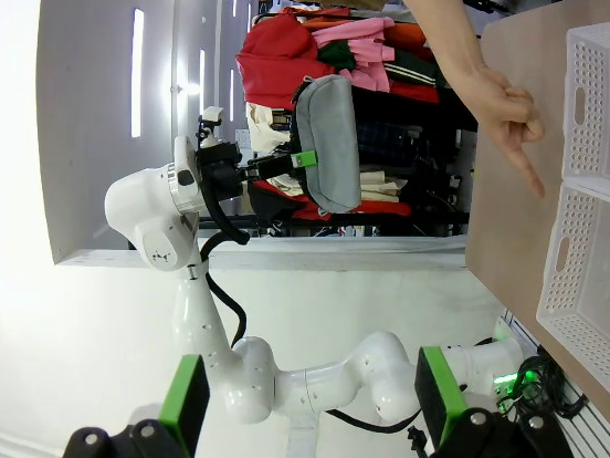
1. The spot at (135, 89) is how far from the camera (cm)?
Seen from the camera, the spot at (135, 89) lies at a depth of 298.0 centimeters.
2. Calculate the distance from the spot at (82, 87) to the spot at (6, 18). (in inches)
A string stretched from the spot at (82, 87) to the spot at (6, 18) would measure 28.9 inches.
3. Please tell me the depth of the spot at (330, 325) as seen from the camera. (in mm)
The estimated depth of the spot at (330, 325) from the camera is 1875 millimeters.
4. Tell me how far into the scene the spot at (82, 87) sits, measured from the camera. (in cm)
The camera is separated from the spot at (82, 87) by 211.0 centimeters.
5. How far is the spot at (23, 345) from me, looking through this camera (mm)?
The distance from the camera to the spot at (23, 345) is 1865 millimeters.
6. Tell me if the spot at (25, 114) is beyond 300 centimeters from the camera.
no
